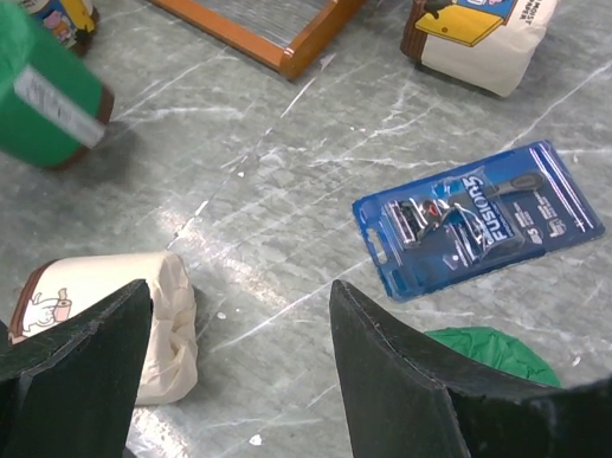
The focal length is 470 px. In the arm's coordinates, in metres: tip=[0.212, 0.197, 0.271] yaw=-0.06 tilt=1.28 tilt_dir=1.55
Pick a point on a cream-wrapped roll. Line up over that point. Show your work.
Cream-wrapped roll: at (484, 8)
Spot straight below the gripper: (295, 378)
Gap right in the picture ≈ 0.173 m
Gap up in the picture ≈ 0.286 m
Picture right, in the arm's axes = (cos(yaw), sin(yaw)) = (cos(-0.06), sin(-0.06)) = (0.998, -0.060)
Picture up, in the arm's axes = (-sin(yaw), cos(yaw)) = (0.060, 0.998)
Move = gap right * picture right + gap up * picture up = 0.173 * (0.998, -0.060) + 0.286 * (0.060, 0.998) = (0.190, 0.275) m
Goal = tip + move = (0.212, 0.197) + (0.190, 0.275) = (0.402, 0.472) m
Length of the move = sqrt(0.190^2 + 0.275^2) = 0.334 m
Lined up before moving (within 0.02 m)? 0.334 >= 0.02, so no
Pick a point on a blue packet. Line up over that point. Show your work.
Blue packet: at (502, 210)
Spot straight below the gripper: (295, 378)
Gap right in the picture ≈ 0.181 m
Gap up in the picture ≈ 0.134 m
Picture right, in the arm's axes = (cos(yaw), sin(yaw)) = (cos(-0.06), sin(-0.06)) = (0.998, -0.060)
Picture up, in the arm's axes = (-sin(yaw), cos(yaw)) = (0.060, 0.998)
Move = gap right * picture right + gap up * picture up = 0.181 * (0.998, -0.060) + 0.134 * (0.060, 0.998) = (0.189, 0.123) m
Goal = tip + move = (0.212, 0.197) + (0.189, 0.123) = (0.401, 0.320) m
Length of the move = sqrt(0.189^2 + 0.123^2) = 0.225 m
Lined up before moving (within 0.02 m)? 0.225 >= 0.02, so no
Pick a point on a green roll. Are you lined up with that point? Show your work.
Green roll: at (34, 103)
Spot straight below the gripper: (295, 378)
Gap right in the picture ≈ -0.192 m
Gap up in the picture ≈ 0.197 m
Picture right, in the arm's axes = (cos(yaw), sin(yaw)) = (cos(-0.06), sin(-0.06)) = (0.998, -0.060)
Picture up, in the arm's axes = (-sin(yaw), cos(yaw)) = (0.060, 0.998)
Move = gap right * picture right + gap up * picture up = -0.192 * (0.998, -0.060) + 0.197 * (0.060, 0.998) = (-0.180, 0.208) m
Goal = tip + move = (0.212, 0.197) + (-0.180, 0.208) = (0.032, 0.405) m
Length of the move = sqrt((-0.180)^2 + 0.208^2) = 0.275 m
Lined up (within 0.02 m)? 0.275 >= 0.02, so no
